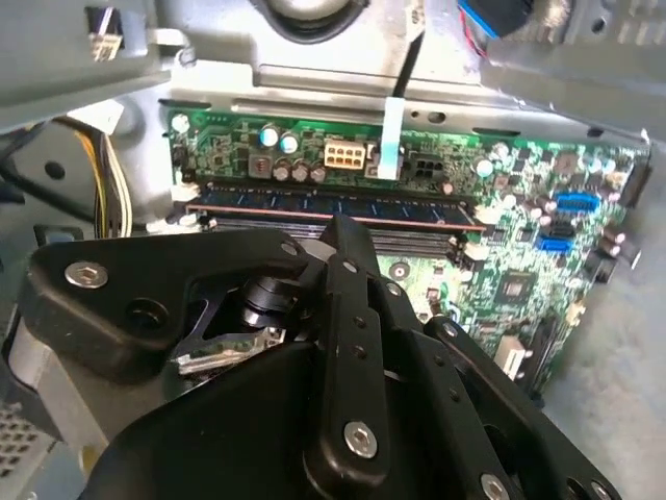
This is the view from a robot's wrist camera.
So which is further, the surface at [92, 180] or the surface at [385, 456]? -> surface at [92, 180]
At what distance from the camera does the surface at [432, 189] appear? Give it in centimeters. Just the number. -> 21.5
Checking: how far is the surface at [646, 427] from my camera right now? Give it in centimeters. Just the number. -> 20.8
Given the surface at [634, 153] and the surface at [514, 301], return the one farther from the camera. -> surface at [514, 301]
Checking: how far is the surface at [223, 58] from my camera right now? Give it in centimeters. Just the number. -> 19.7
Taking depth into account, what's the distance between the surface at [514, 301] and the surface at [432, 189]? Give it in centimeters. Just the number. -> 9.4
